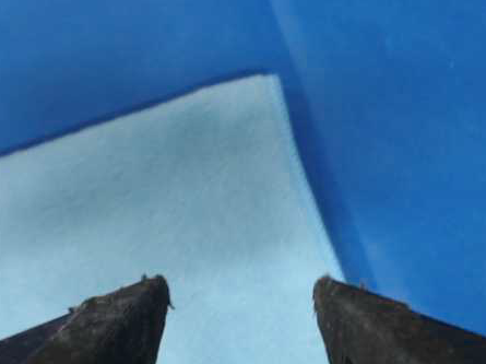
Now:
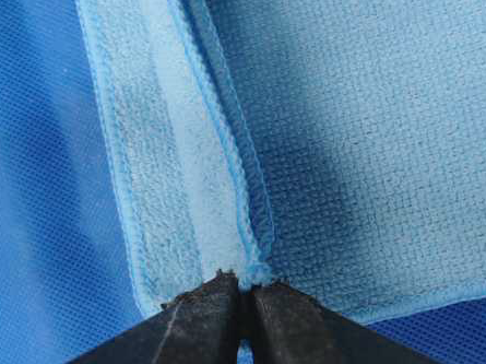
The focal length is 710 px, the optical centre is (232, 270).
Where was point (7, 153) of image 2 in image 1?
out of view
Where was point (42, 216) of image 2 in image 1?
out of view
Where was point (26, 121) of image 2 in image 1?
out of view
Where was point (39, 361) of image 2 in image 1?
out of view
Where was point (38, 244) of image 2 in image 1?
out of view
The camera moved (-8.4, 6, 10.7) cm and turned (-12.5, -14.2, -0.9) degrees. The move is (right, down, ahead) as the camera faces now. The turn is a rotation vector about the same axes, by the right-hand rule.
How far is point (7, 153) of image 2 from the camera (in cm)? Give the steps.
In image 1: out of view, so can't triangulate
Depth by eye ≈ 20.2 cm
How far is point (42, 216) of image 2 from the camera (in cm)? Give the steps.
In image 1: out of view, so can't triangulate
Depth by eye ≈ 20.1 cm
